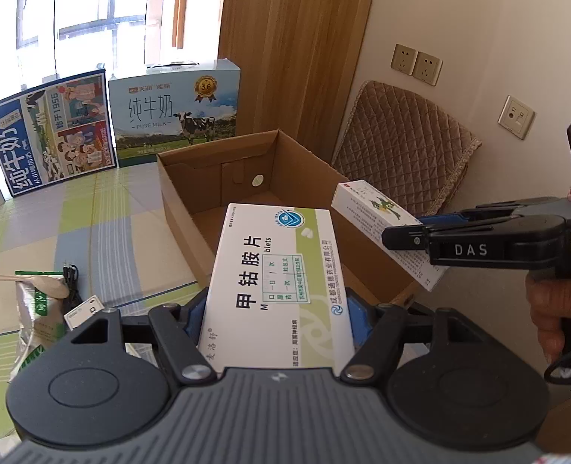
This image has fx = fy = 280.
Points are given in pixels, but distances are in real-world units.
distance from the point at x=211, y=147 to the point at x=111, y=149 is roughly 27.9 centimeters
The point at x=205, y=354 has a depth from the camera of 10.6 centimeters.
The distance between the lens and the point at x=211, y=147 is 39.4 centimeters.
In this image, the depth of the point at x=448, y=148 is roughly 60.8 centimeters.
The point at x=448, y=148 lies at a distance from the point at x=234, y=188 of about 54.7 centimeters.
Looking through the camera, the point at x=234, y=188 is about 47.6 centimeters away.
Depth-wise, of the point at x=410, y=28 and the point at x=111, y=149, the nearer is the point at x=111, y=149.
The camera is separated from the point at x=289, y=133 by 87.9 centimeters.
